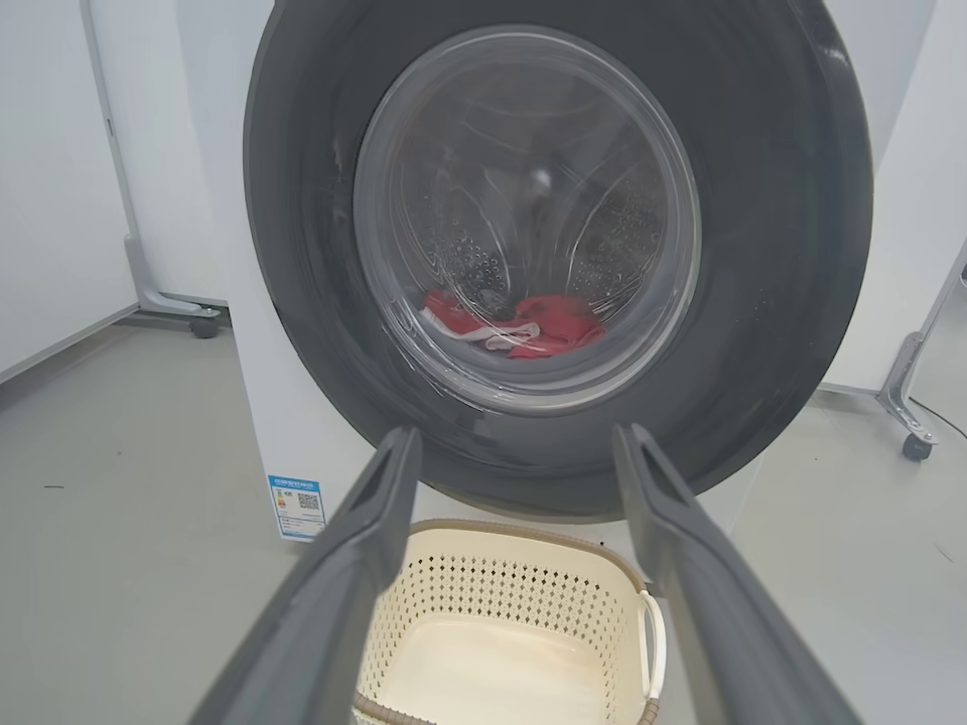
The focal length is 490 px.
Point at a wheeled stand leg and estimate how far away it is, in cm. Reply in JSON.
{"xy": [892, 396], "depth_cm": 115.8}
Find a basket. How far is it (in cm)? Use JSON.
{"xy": [516, 637], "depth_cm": 60.1}
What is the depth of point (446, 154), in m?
0.461
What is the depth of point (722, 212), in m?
0.399
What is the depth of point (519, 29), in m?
0.388
